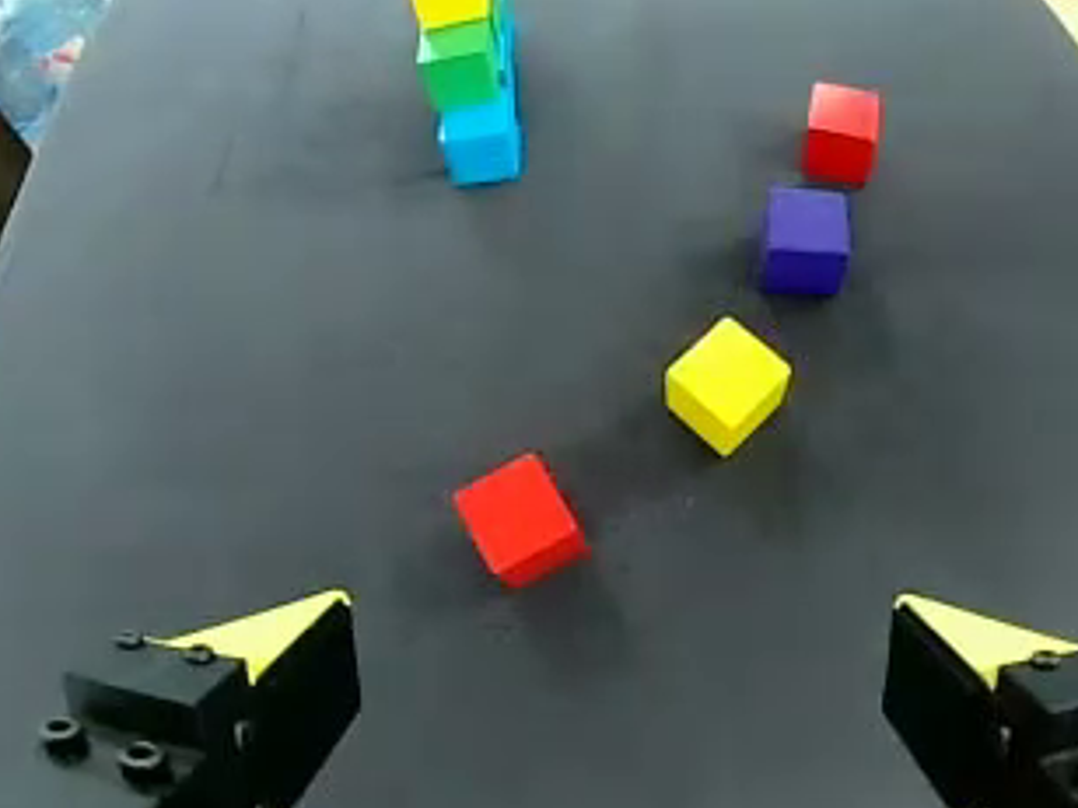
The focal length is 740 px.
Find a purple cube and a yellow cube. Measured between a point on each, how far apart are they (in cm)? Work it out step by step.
Purple cube: at (806, 218), depth ≈ 26.9 cm
Yellow cube: at (719, 390), depth ≈ 23.9 cm
Offset across the image ≈ 7.3 cm
Depth offset = 26.9 − 23.9 = 3.0 cm
Straight-line distance = √(offset across the image² + depth offset²) = √(7.3² + 3.0²) = 7.9 cm
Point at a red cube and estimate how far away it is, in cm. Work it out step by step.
Pixel: (526, 533)
Edge pixels: (476, 547), (562, 499)
Apparent span = √((562 − 476)² + (547 − 499)²) = 98 px
True span ≈ 3.1 cm
Distance from the camera = focal length × true span / apparent span = 740 × 3.1 / 98 = 23.4 cm
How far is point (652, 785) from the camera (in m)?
0.205
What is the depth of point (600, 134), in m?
0.336
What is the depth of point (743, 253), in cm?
29.9
